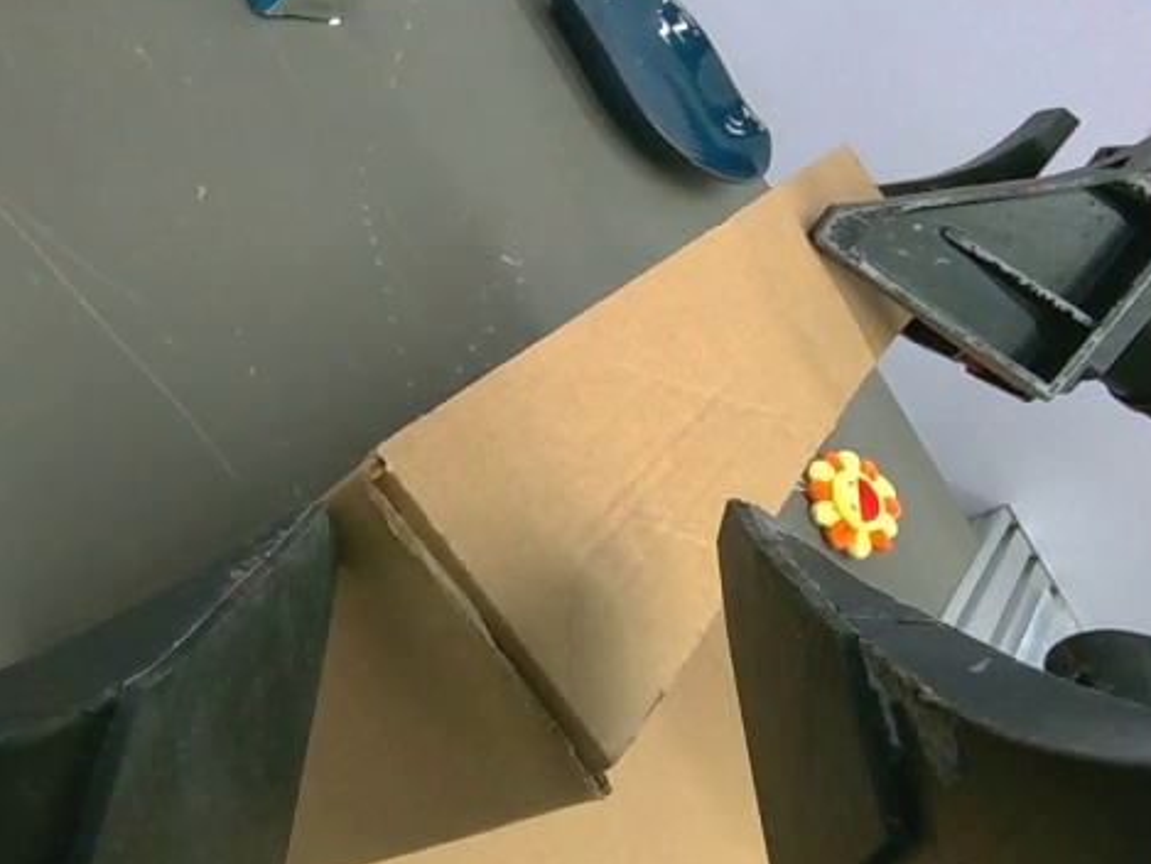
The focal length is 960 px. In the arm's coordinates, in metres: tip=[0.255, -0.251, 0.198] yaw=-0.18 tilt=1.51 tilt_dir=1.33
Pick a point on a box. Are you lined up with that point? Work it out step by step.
Box: at (531, 592)
Going straight down, the gripper lands at: (511, 535)
Error right in the image ≈ 0.004 m
Error up in the image ≈ -0.008 m
Image right, in the arm's axes = (cos(yaw), sin(yaw)) = (cos(-0.18), sin(-0.18)) = (0.984, -0.179)
Image up, in the arm's axes = (-sin(yaw), cos(yaw)) = (0.179, 0.984)
Move = error right × image right + error up × image up = 0.004 × (0.984, -0.179) + (-0.008) × (0.179, 0.984) = (0.003, -0.009) m
Target = tip + move = (0.255, -0.251) + (0.003, -0.009) = (0.258, -0.260) m
Length of the move = √(0.003² + (-0.009)²) = 0.009 m
Lined up (within 0.02 m)? 0.009 < 0.02, so yes
